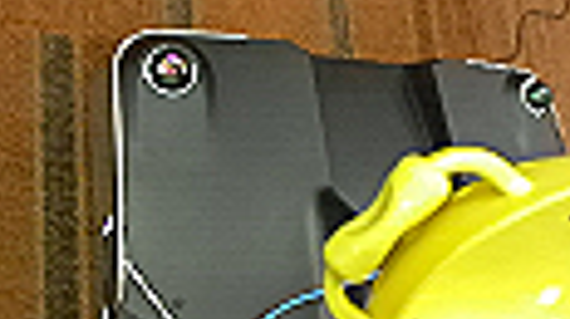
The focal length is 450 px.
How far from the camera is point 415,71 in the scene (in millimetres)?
653

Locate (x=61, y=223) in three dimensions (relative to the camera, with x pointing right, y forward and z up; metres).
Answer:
(-0.330, 0.655, -0.095)

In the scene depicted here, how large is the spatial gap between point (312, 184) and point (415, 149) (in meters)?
0.18

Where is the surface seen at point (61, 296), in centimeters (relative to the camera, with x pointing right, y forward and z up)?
(-32.3, 63.5, -19.9)

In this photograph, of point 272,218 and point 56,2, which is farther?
point 56,2

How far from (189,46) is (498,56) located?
0.87 meters

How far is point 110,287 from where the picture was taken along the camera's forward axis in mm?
412

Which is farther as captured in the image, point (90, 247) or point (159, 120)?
point (90, 247)

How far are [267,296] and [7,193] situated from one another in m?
0.45

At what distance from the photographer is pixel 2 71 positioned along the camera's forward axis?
0.67 metres

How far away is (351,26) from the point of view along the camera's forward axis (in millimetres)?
936

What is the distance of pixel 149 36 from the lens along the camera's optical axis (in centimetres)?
47.4

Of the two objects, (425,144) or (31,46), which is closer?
(425,144)

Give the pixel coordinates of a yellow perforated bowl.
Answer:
[538,282]

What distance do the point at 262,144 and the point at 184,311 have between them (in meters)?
0.19

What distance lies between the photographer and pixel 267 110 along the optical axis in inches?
19.82

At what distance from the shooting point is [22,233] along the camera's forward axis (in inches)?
25.07

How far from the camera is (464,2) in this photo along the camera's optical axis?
107.9 cm
